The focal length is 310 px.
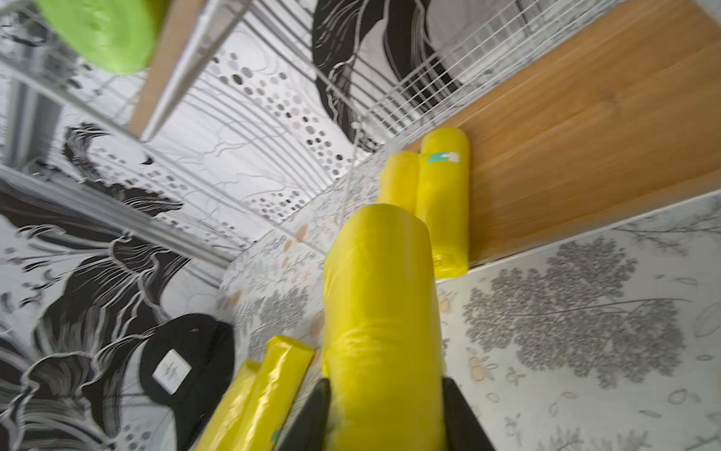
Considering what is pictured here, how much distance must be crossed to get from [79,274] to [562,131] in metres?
0.86

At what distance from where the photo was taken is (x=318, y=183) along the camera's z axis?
2.042 ft

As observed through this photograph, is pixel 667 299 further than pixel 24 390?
No

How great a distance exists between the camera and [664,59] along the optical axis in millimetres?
199

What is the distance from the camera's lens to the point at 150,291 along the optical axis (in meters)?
0.74

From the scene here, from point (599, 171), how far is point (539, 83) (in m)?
0.12

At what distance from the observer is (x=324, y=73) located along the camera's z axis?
1.488 ft

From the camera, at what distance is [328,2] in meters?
0.39

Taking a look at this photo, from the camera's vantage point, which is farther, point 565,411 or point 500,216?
point 500,216

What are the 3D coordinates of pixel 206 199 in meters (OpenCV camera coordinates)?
(-0.332, -0.053, 0.698)

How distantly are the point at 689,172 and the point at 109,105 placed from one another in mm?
729

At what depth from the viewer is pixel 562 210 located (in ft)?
0.69

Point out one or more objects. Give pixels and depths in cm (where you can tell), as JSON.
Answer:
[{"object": "bare board", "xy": [615, 102], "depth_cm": 21.3}, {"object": "yellow roll", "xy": [378, 301]}]

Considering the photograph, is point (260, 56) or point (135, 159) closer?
point (260, 56)

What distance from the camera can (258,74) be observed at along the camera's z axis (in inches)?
18.53

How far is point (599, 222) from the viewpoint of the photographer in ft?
0.63

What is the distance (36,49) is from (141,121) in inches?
17.12

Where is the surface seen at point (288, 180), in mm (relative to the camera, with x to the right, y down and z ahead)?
(-141, -84, 628)
